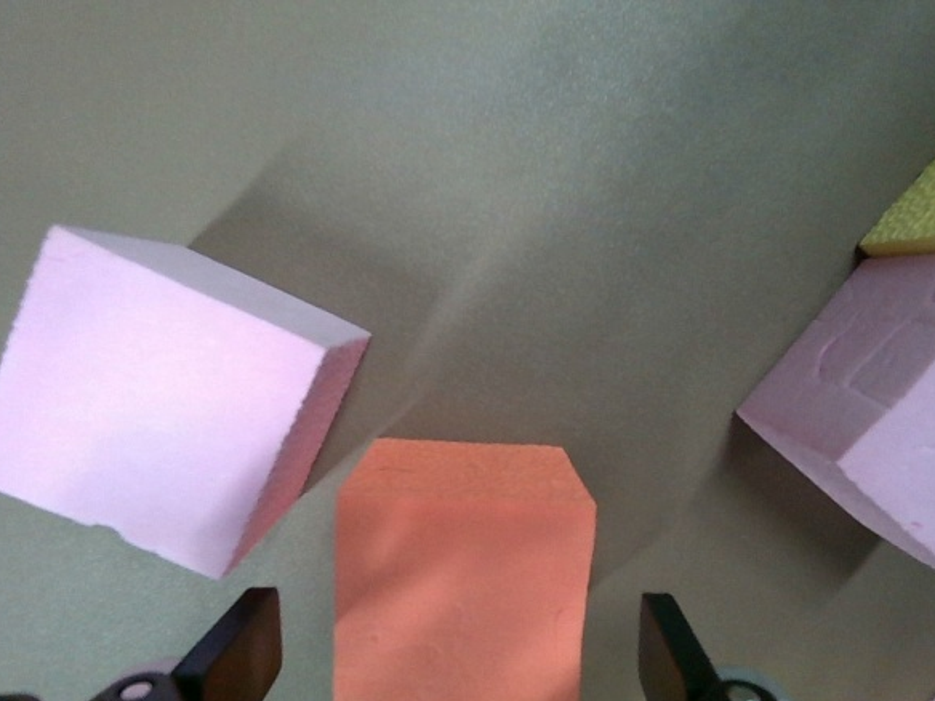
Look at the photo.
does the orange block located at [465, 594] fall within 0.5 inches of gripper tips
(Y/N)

N

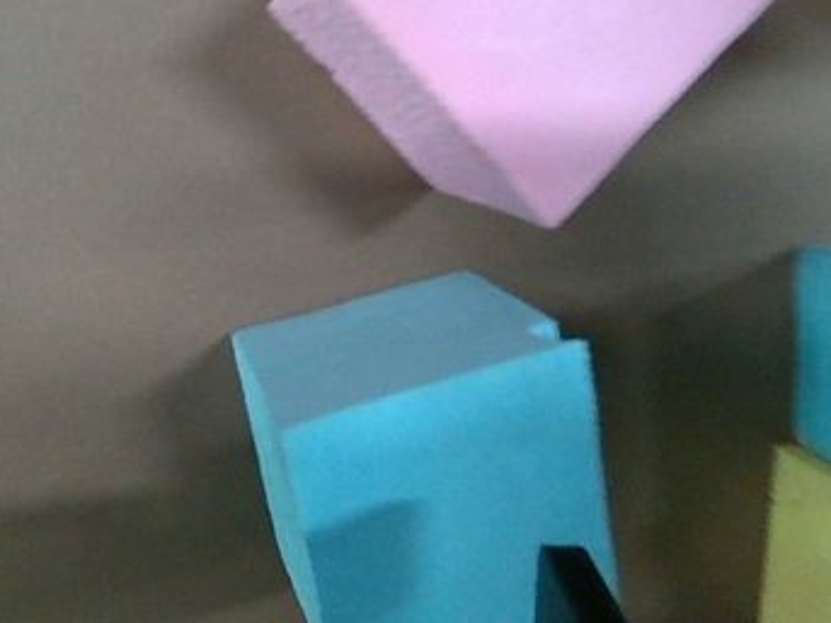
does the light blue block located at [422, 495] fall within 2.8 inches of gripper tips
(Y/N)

Y

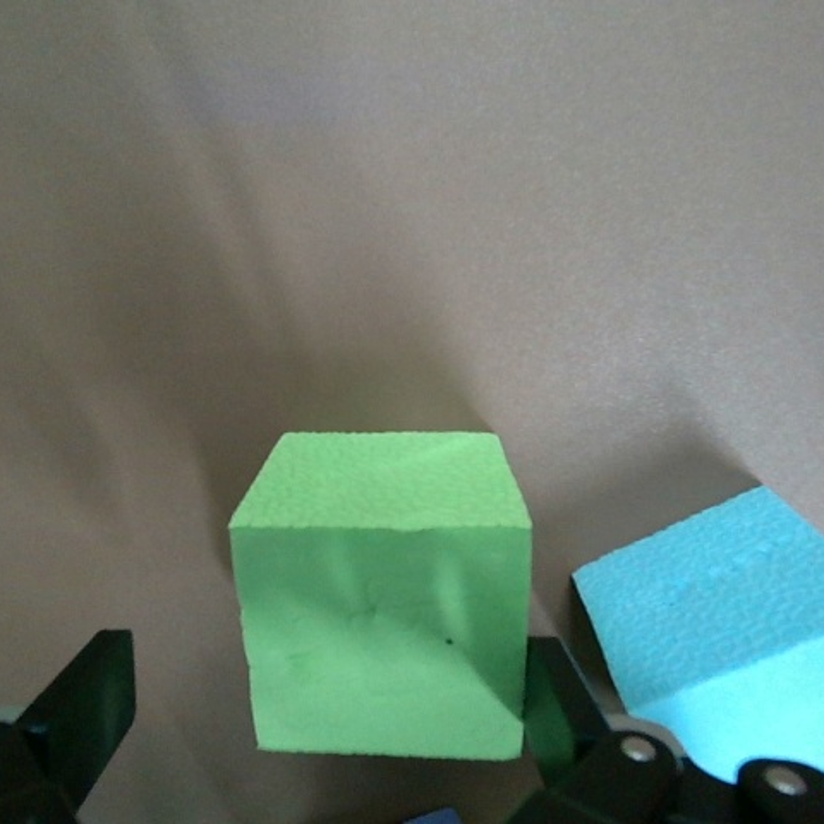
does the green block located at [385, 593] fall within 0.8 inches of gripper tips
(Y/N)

N

